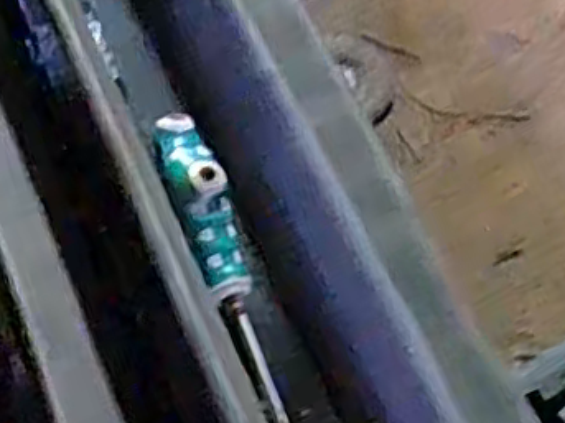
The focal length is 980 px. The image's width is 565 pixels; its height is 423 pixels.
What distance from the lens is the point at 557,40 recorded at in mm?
890

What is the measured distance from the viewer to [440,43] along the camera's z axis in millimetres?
883

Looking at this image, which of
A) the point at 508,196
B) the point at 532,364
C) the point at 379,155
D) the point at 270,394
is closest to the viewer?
the point at 270,394

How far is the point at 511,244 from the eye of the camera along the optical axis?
0.804 m

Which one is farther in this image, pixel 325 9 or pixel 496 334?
pixel 325 9

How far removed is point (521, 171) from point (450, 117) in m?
0.075

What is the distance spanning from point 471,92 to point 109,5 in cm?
39.8

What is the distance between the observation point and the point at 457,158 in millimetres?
841

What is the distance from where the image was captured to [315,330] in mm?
472

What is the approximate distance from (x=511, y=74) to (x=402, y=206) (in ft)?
1.294

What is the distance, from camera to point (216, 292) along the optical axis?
466 mm

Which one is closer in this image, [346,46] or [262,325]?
[262,325]

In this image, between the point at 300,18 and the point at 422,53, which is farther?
the point at 422,53

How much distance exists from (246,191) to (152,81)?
0.092 metres

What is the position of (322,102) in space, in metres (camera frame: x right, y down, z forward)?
(0.022, -0.060, 0.547)

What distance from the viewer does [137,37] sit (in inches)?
21.85

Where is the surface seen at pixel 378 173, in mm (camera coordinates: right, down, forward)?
(51, -20, 532)

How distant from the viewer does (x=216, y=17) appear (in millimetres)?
528

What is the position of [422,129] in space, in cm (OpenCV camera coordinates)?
(11.8, -7.0, 84.7)

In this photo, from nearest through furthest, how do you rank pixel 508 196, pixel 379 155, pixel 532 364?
1. pixel 379 155
2. pixel 532 364
3. pixel 508 196

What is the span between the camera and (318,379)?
0.464 m

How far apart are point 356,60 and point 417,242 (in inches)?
15.27

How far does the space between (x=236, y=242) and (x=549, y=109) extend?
472 millimetres
